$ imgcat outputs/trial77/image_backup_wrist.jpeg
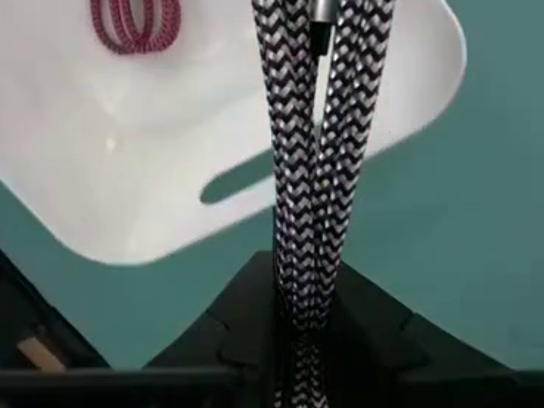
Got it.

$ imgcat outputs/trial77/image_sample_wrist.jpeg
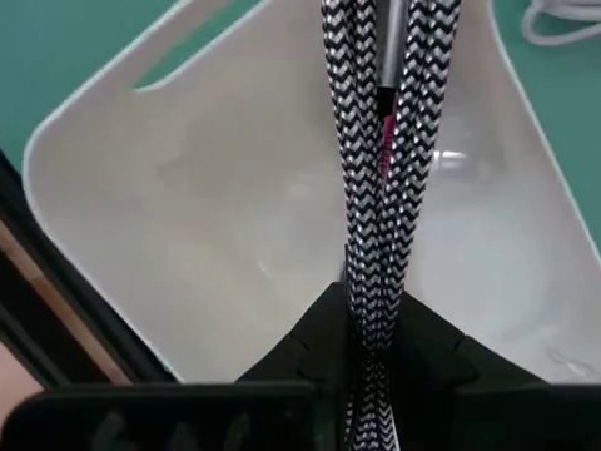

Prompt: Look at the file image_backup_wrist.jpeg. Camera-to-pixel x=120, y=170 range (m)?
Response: It's about 0.216 m away.

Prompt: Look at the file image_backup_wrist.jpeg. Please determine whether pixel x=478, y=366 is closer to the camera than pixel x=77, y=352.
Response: yes

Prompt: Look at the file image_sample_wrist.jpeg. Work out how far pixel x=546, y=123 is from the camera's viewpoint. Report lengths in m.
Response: Maybe 0.163 m.

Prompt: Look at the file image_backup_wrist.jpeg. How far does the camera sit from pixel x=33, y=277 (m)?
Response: Roughly 0.261 m from the viewpoint.

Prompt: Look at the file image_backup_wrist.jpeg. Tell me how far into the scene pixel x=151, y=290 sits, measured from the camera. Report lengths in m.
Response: Somewhere near 0.279 m.

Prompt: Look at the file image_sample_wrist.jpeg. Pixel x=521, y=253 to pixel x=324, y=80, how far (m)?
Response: approx 0.120 m

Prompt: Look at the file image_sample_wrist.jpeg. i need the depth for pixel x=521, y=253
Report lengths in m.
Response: The depth is 0.183 m.

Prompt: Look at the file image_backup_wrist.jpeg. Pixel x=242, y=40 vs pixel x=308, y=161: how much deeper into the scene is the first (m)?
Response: Pixel x=242, y=40 is 0.125 m farther back.

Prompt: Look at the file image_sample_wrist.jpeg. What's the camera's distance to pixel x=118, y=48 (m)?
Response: It's about 0.175 m away.

